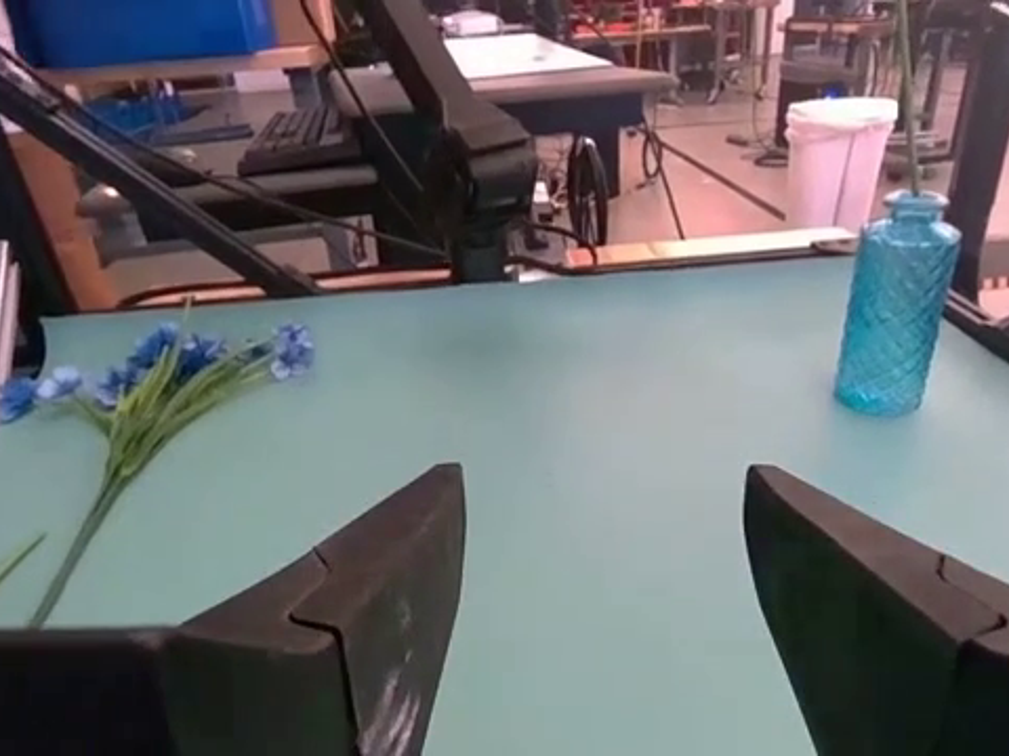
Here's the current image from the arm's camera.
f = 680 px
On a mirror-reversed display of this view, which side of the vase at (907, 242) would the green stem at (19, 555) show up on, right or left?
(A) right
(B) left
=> A
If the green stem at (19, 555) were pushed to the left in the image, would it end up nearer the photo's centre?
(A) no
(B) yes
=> A
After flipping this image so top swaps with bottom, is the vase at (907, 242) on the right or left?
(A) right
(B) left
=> A
